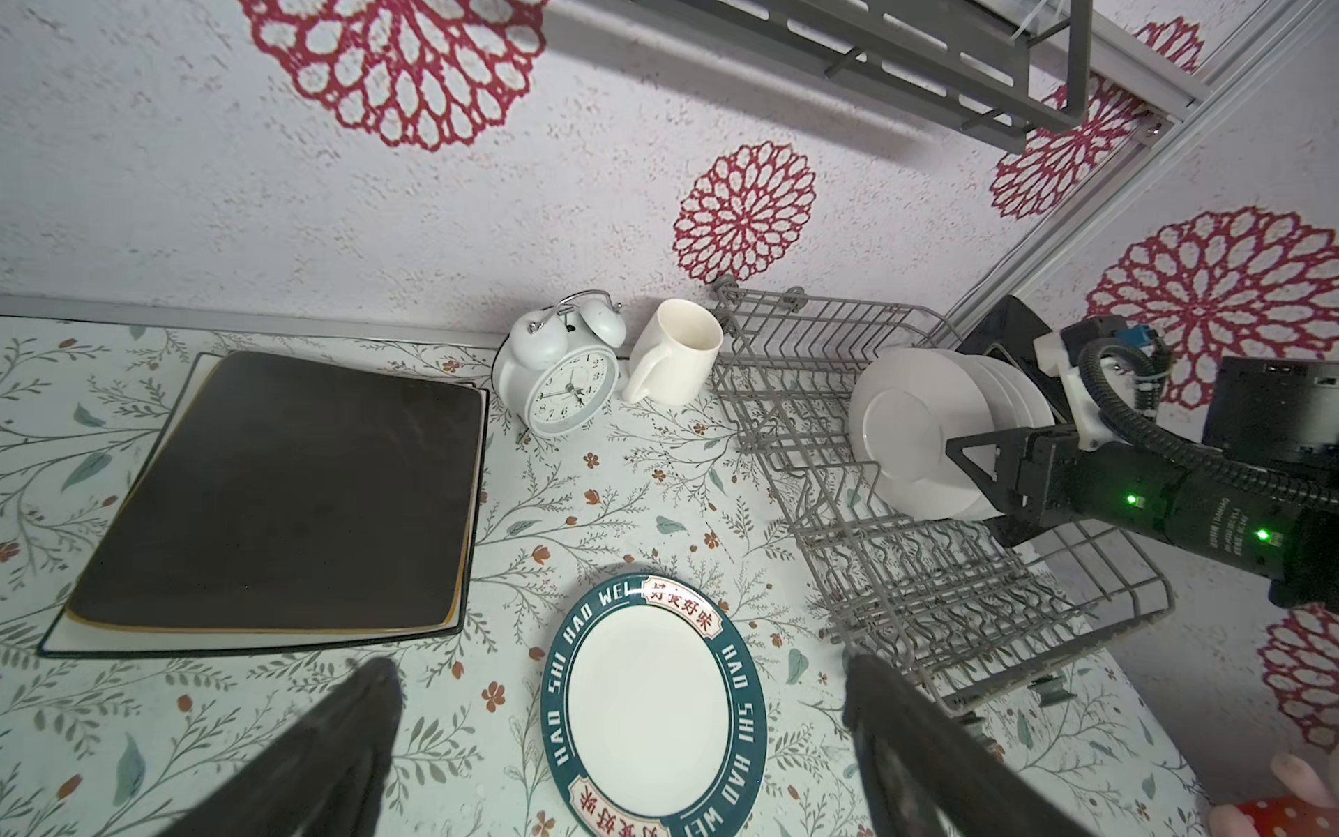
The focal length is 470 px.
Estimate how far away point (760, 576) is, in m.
0.448
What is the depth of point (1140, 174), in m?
0.567
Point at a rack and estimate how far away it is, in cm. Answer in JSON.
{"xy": [978, 614], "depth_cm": 51.0}
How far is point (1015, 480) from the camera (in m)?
0.371
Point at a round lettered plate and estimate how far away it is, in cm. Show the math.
Position in the image: (653, 710)
Endpoints: (541, 705), (764, 705)
Size in pixels = 764 - 541 = 223 px
Actual size ≈ 17.4 cm
Distance = focal length · actual size / size in pixels = 470 · 17.4 / 223 = 36.7 cm
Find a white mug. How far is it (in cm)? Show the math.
Position in the image: (671, 367)
Endpoints: (656, 401), (693, 303)
Size in pixels = √((693 - 656)² + (401 - 303)²) = 105 px
Actual size ≈ 11.1 cm
Distance = focal length · actual size / size in pixels = 470 · 11.1 / 105 = 49.7 cm
